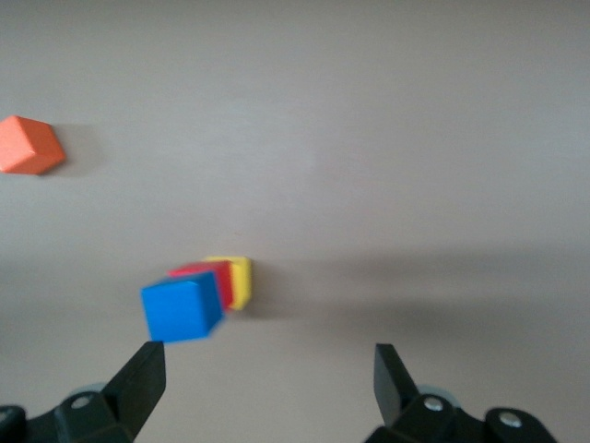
The lateral correction needed for the yellow block at pixel 241,267 is to the left.
With respect to the fingers, the blue block at pixel 182,309 is located on the left.
For alignment with the red block at pixel 219,268, the direction of travel is left.
Looking down the gripper's axis, the fingertips are behind the blue block at pixel 182,309 by 121 mm.
The axial distance from the jaws to the yellow block at pixel 241,267 is 235 mm.
